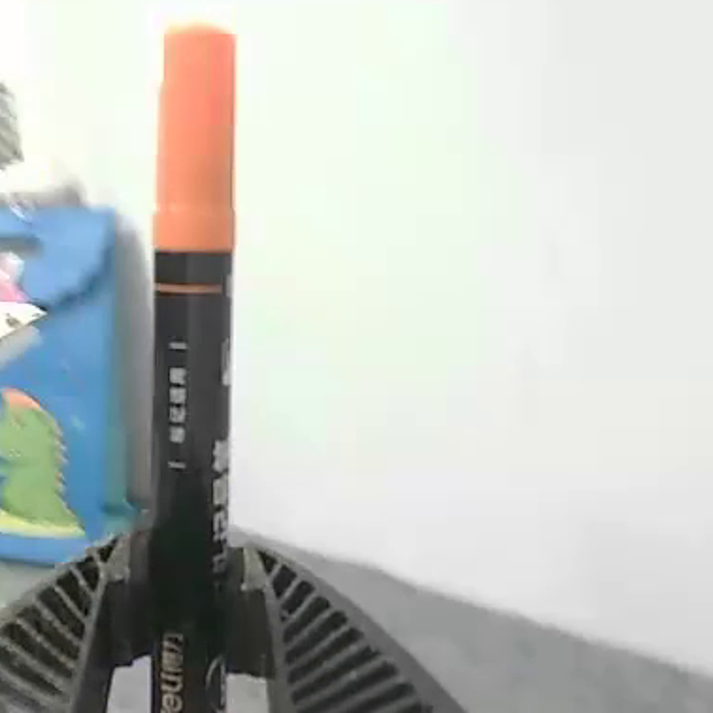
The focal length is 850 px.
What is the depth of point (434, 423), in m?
0.552
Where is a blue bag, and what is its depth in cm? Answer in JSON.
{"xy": [29, 470], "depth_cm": 64.9}
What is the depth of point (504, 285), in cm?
49.4
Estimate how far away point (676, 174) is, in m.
0.424
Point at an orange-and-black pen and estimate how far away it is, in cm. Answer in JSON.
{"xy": [195, 221], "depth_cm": 10.3}
